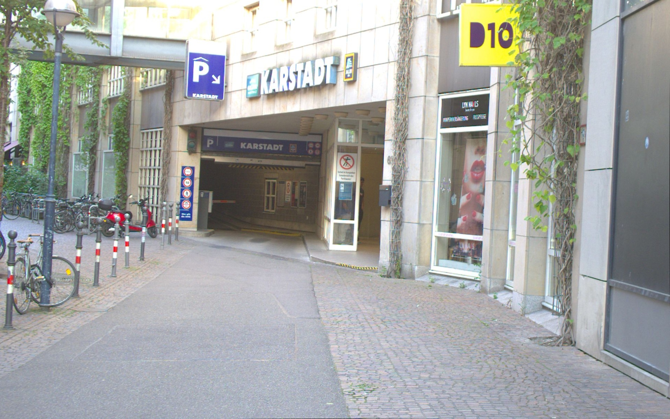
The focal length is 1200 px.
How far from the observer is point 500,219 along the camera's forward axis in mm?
18370

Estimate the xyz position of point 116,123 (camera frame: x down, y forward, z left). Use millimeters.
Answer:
(-3051, 44727, 8099)

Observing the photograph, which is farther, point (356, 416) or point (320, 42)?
point (320, 42)

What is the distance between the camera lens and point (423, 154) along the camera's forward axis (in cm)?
2134

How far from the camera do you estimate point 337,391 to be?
9145 mm

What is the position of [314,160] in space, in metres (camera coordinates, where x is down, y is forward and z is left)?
(-1.34, 35.94, 0.54)

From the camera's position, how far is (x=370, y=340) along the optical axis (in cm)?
1241

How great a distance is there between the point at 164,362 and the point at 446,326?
436 centimetres

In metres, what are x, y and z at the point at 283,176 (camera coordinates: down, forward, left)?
(-1.02, 42.09, 1.72)

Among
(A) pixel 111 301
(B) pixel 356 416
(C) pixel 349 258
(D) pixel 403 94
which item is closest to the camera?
(B) pixel 356 416

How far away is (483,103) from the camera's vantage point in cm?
2009

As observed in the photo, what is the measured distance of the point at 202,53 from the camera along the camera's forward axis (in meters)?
30.8

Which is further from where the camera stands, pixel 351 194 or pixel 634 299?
pixel 351 194

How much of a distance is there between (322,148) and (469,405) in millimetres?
27289

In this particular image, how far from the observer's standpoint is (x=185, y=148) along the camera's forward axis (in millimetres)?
35521

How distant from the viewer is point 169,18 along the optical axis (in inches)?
1400

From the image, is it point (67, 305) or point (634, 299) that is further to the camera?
point (67, 305)

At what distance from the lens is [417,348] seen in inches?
461

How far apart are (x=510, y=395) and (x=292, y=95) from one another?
19.0 m

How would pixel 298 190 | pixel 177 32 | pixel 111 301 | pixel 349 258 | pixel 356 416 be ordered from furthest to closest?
pixel 298 190 → pixel 177 32 → pixel 349 258 → pixel 111 301 → pixel 356 416

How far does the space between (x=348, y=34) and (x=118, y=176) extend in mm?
21374

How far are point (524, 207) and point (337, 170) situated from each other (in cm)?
1510

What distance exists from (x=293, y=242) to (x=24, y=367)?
22.5 m
